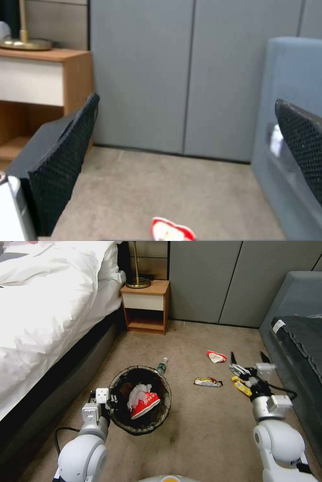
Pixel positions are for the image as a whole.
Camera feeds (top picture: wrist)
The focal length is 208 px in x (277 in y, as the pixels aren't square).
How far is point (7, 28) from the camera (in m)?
1.08
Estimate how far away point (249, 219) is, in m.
0.84
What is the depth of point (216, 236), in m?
0.76
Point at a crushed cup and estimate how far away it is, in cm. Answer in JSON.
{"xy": [172, 230], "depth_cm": 70.0}
